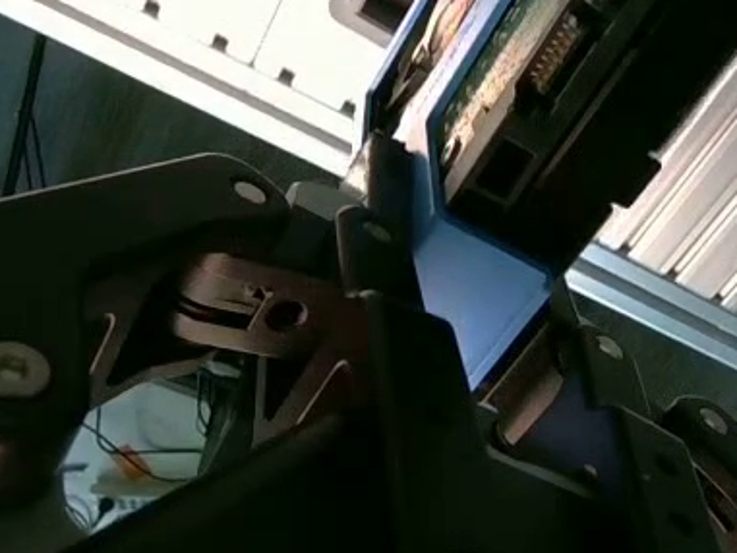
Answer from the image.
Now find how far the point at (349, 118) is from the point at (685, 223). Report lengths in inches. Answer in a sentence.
Taking depth into account, the point at (685, 223) and the point at (349, 118) are 8.7 inches apart.
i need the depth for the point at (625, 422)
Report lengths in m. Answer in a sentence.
The estimated depth of the point at (625, 422) from the camera is 0.097 metres.
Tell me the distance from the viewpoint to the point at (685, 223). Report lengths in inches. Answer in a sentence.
The point at (685, 223) sits 18.7 inches from the camera.
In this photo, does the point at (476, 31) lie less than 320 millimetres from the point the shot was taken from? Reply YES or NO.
YES
